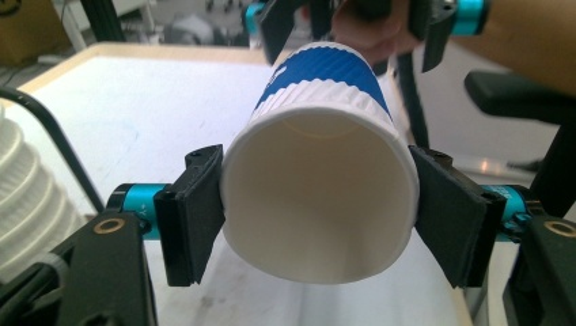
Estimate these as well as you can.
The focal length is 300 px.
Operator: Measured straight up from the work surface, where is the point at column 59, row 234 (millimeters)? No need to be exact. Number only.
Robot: 60
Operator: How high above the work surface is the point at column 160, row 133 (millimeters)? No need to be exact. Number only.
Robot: 0
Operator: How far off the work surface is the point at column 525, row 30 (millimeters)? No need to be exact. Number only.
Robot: 118
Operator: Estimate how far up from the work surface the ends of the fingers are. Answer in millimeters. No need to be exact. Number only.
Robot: 119
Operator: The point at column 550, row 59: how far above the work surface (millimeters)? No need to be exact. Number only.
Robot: 94
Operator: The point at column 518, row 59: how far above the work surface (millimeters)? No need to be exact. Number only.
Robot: 90
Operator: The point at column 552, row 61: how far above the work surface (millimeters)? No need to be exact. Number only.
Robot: 92
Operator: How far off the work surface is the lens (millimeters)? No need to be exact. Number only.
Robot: 200
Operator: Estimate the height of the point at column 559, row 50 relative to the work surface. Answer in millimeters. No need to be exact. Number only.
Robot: 103
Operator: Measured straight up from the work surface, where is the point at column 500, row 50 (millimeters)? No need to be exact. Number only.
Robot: 97
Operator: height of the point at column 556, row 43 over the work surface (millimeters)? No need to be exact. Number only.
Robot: 109
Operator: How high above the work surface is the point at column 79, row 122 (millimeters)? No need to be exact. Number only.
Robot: 0
